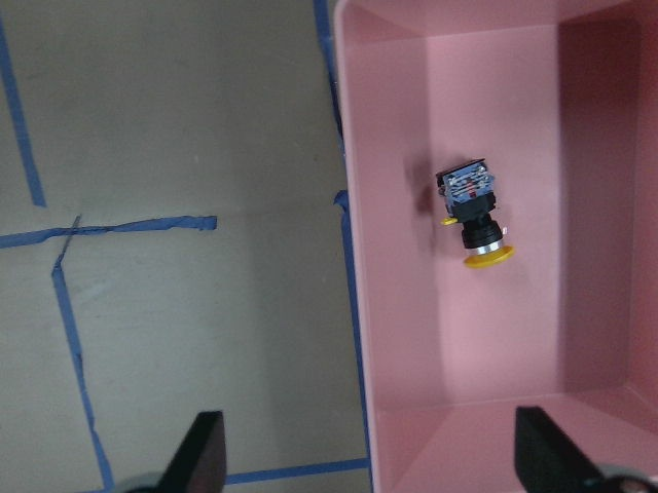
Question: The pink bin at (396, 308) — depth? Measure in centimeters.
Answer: Looks like 39.2 cm.

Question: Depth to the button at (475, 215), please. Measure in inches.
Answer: Depth: 13.7 in.

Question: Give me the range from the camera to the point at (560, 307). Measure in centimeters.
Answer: 39.4 cm from the camera.

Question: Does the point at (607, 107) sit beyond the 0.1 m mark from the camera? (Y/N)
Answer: Y.

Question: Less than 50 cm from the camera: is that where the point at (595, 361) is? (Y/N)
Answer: Y.

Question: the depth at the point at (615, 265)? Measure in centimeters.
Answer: Roughly 38.6 cm.

